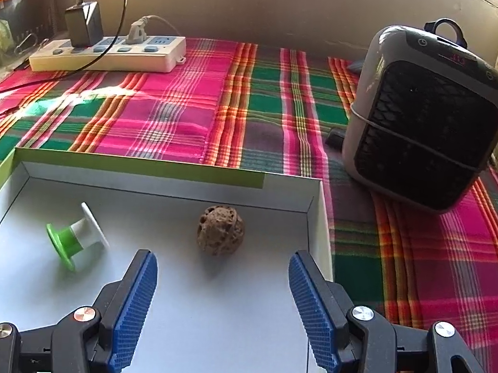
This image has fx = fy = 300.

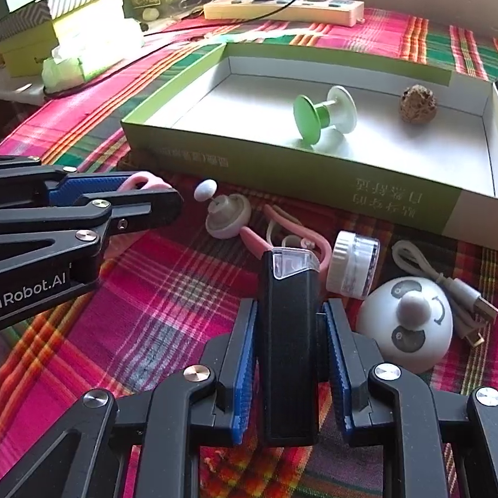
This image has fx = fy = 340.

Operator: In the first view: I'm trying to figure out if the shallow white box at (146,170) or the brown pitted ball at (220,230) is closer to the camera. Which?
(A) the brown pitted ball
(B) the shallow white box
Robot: (A) the brown pitted ball
